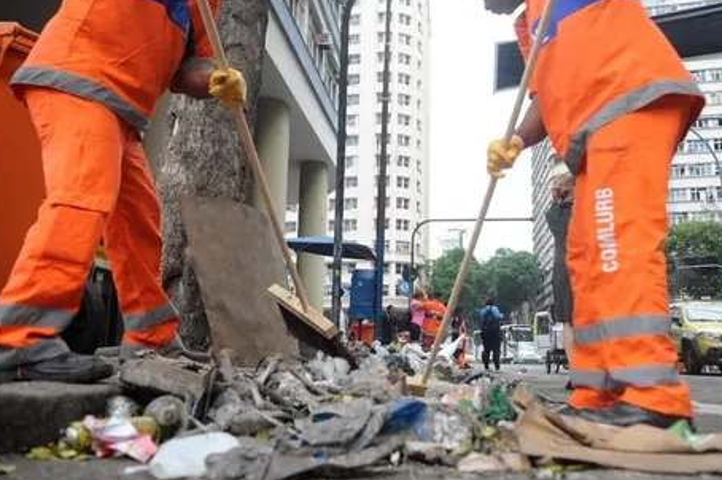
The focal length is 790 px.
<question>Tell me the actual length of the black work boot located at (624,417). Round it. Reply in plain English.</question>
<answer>I make the black work boot located at (624,417) about 0.3 metres.</answer>
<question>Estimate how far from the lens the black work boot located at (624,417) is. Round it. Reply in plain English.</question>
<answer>Looks like 2.0 metres.</answer>
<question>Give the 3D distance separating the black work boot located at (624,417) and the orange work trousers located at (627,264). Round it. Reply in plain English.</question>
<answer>About 0.4 metres apart.</answer>
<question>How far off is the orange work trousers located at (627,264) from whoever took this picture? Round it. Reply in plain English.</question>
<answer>2.0 metres, roughly.</answer>
